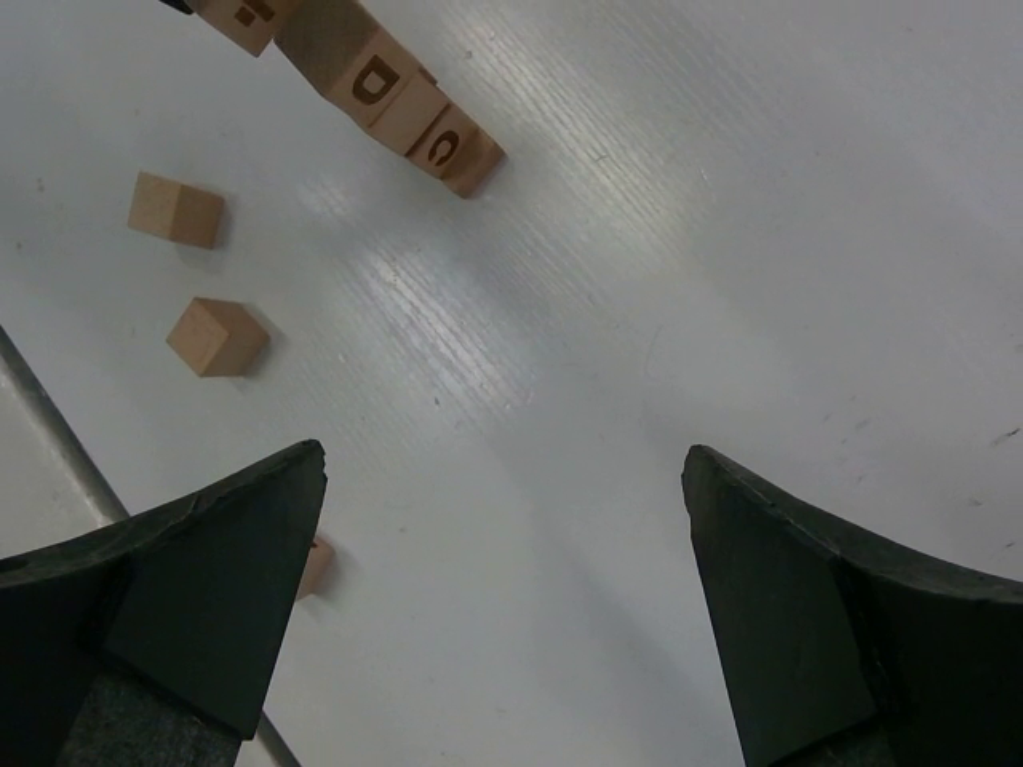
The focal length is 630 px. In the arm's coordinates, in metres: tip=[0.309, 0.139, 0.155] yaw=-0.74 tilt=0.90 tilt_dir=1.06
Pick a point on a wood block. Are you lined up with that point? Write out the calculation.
Wood block: at (336, 43)
Where the gripper would land, going straight down: (603, 417)
Offset right in the picture ~ -0.068 m
Offset up in the picture ~ 0.128 m
Picture right, in the arm's axes = (cos(yaw), sin(yaw)) = (cos(-0.74), sin(-0.74)) = (0.738, -0.674)
Picture up, in the arm's axes = (-sin(yaw), cos(yaw)) = (0.674, 0.738)
Move = offset right * picture right + offset up * picture up = -0.068 * (0.738, -0.674) + 0.128 * (0.674, 0.738) = (0.036, 0.140) m
New position = tip + move = (0.309, 0.139) + (0.036, 0.140) = (0.345, 0.279) m
Distance to move = sqrt(0.036**2 + 0.140**2) = 0.145 m
Lined up (within 0.02 m)? 0.145 >= 0.02, so no
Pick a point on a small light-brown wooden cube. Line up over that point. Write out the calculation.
Small light-brown wooden cube: at (481, 158)
Where the gripper would land, going straight down: (603, 417)
Offset right in the picture ~ -0.053 m
Offset up in the picture ~ 0.118 m
Picture right, in the arm's axes = (cos(yaw), sin(yaw)) = (cos(-0.74), sin(-0.74)) = (0.738, -0.674)
Picture up, in the arm's axes = (-sin(yaw), cos(yaw)) = (0.674, 0.738)
Move = offset right * picture right + offset up * picture up = -0.053 * (0.738, -0.674) + 0.118 * (0.674, 0.738) = (0.040, 0.123) m
New position = tip + move = (0.309, 0.139) + (0.040, 0.123) = (0.349, 0.262) m
Distance to move = sqrt(0.040**2 + 0.123**2) = 0.129 m
Lined up before moving (within 0.02 m)? 0.129 >= 0.02, so no
